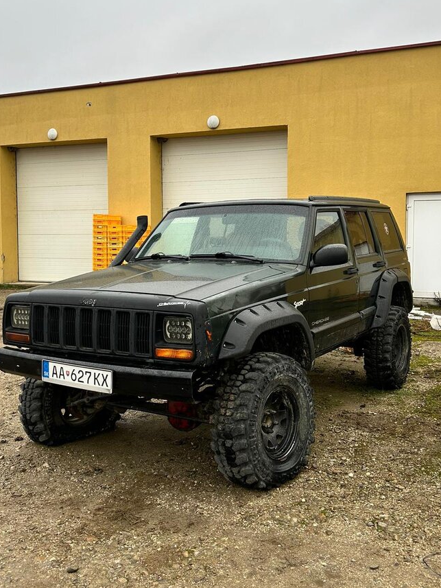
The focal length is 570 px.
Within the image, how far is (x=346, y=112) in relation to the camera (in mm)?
12284

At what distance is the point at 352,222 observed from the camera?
17.0 feet

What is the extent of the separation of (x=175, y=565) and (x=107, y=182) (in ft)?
43.5

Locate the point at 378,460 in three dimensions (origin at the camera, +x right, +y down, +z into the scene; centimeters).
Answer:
(110, 115, 405)

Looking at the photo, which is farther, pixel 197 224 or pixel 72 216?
pixel 72 216

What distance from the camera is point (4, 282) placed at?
16286 millimetres

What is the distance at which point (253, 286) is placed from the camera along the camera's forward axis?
11.7 feet

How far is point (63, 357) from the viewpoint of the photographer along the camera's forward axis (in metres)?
3.65

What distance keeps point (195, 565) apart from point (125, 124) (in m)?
13.1

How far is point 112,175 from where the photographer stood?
14555mm

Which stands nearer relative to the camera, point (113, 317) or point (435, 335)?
point (113, 317)

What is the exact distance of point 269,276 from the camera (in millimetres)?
3828

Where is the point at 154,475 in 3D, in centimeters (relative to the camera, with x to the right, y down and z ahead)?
(-43, 120, 385)

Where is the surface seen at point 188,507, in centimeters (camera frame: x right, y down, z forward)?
(-18, 124, 340)

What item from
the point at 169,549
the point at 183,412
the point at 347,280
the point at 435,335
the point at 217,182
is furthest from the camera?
the point at 217,182

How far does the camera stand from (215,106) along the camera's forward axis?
44.0ft

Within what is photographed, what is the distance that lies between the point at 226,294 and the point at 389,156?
981 cm

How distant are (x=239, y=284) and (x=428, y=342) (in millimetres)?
5750

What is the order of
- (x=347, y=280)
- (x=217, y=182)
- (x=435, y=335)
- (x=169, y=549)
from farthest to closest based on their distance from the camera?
(x=217, y=182)
(x=435, y=335)
(x=347, y=280)
(x=169, y=549)

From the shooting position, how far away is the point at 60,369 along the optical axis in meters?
3.55

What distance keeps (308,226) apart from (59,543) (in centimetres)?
273

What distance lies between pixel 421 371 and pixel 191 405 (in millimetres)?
3933

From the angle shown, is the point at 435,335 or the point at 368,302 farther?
the point at 435,335
